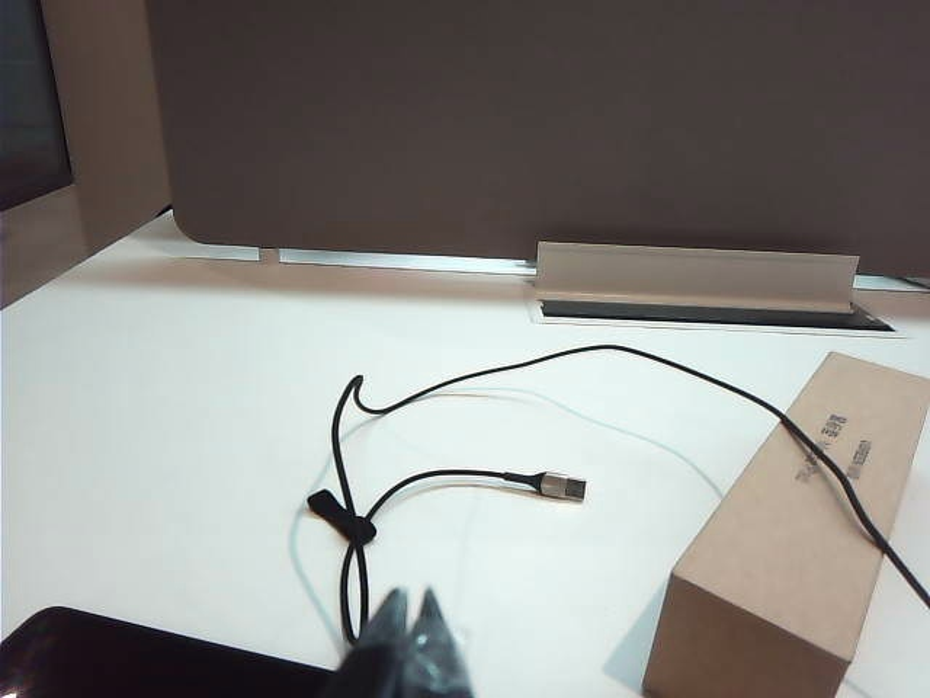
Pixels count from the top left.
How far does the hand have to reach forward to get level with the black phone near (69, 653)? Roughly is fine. 12 cm
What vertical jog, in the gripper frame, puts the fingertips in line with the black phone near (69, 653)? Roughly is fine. 17 cm down
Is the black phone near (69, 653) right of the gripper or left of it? left
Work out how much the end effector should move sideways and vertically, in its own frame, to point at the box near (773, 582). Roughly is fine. 12 cm right / 13 cm down
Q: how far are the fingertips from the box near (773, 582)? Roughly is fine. 21 cm
